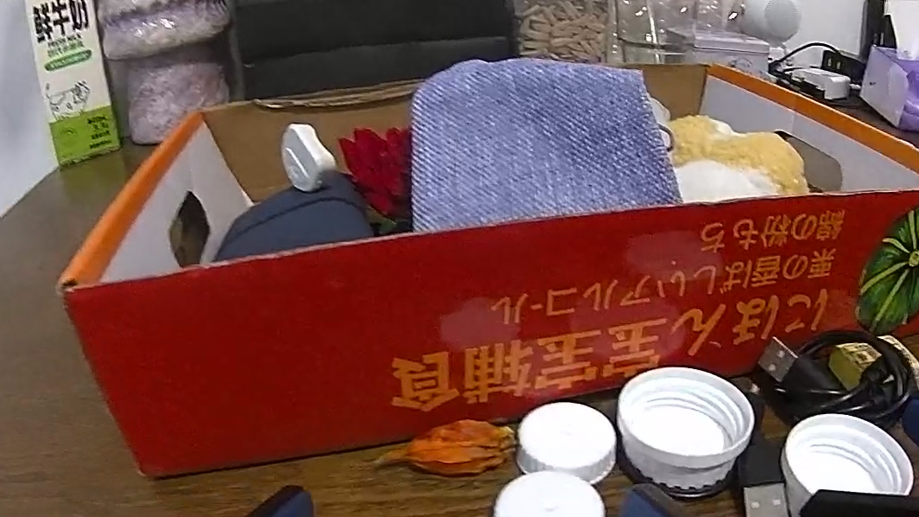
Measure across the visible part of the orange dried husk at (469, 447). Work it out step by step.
Actual size ≈ 3.3 cm
Opposite edges: (400, 447), (515, 447)
Size in pixels = 515 − 400 = 115 px
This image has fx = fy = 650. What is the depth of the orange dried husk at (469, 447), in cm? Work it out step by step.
Distance = focal length × actual size ÷ size in pixels = 650 × 3.3 ÷ 115 = 18.7 cm
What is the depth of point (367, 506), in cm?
17.8
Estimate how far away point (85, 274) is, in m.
0.16
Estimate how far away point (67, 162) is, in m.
0.55
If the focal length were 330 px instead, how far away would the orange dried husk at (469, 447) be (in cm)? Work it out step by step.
Distance = focal length × actual size ÷ size in pixels = 330 × 3.3 ÷ 115 = 9.5 cm
